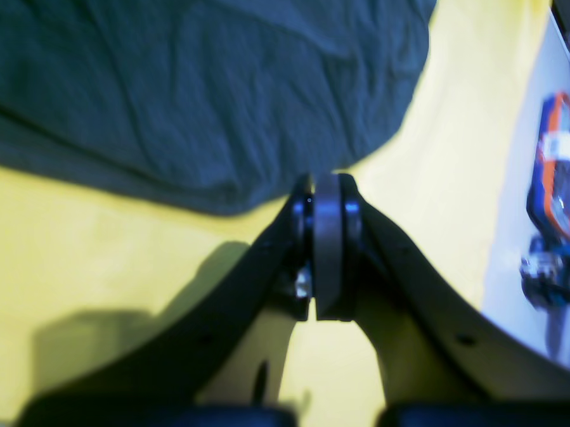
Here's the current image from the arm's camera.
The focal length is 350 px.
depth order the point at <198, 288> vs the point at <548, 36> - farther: the point at <548, 36>
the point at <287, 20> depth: 22.8 cm
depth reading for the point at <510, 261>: 39.8 cm
